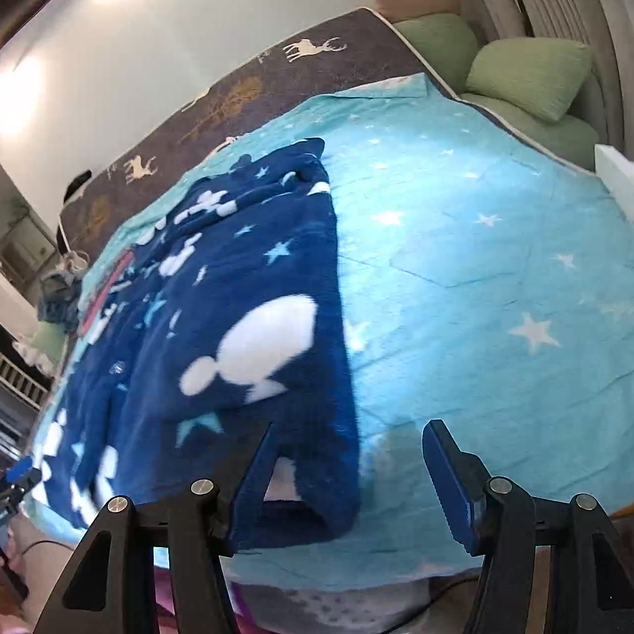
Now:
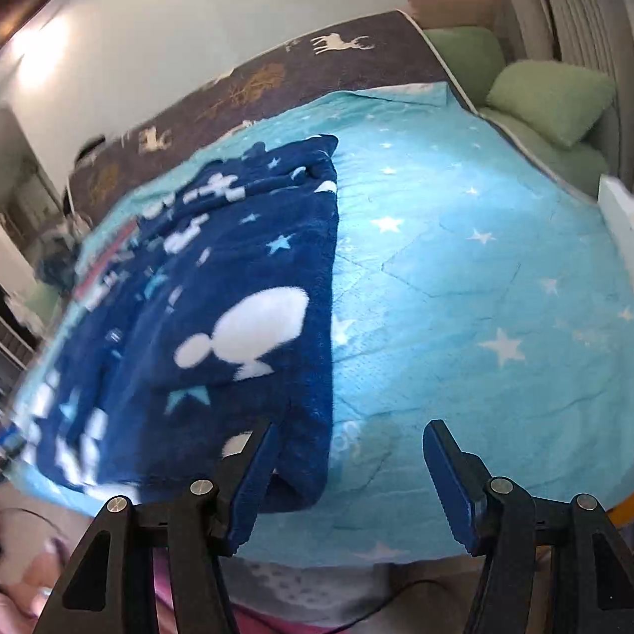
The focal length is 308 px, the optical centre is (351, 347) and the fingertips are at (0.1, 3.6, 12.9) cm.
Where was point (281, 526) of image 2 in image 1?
[317, 557]
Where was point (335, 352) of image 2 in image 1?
[352, 359]
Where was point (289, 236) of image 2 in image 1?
[287, 243]
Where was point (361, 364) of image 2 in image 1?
[382, 370]
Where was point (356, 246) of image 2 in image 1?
[359, 245]
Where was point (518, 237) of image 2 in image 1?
[525, 216]
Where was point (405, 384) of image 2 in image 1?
[433, 385]
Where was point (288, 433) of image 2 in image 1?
[311, 456]
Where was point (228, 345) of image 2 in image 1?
[235, 365]
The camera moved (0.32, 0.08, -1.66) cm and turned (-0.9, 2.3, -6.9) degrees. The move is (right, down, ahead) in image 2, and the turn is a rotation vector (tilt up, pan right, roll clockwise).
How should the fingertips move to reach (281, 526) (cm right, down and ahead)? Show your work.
Same point in image 1: (317, 557)
Lens distortion: too large to triangulate
Depth by eye: about 14.4 cm
Right of the camera: about -3.8 cm
Down from the camera: about 9.8 cm
Offset = (right, down, depth) - fingertips = (-3.8, 9.8, 14.4) - (0.1, 3.6, 12.9) = (-3.9, 6.2, 1.5) cm
Between the fingers? no
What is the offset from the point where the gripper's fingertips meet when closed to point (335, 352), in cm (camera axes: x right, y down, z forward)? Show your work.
Same point in image 1: (352, 359)
Lens distortion: small
Without the rotation = (352, 359) rotated by (0.9, -2.3, 6.9) degrees = (339, 353)
Disparity in x = 339 - 335 = 4 px, too small to triangulate
Depth by eye: about 18.7 cm
Right of the camera = (x - centre x) * depth / focal length = (335 - 351) * 18.7 / 308 = -1.0 cm
Down from the camera = (y - centre y) * depth / focal length = (352 - 347) * 18.7 / 308 = 0.3 cm
Offset = (right, down, depth) - fingertips = (-1.0, 0.3, 18.7) - (0.1, 3.6, 12.9) = (-1.1, -3.3, 5.8) cm
Between the fingers? no
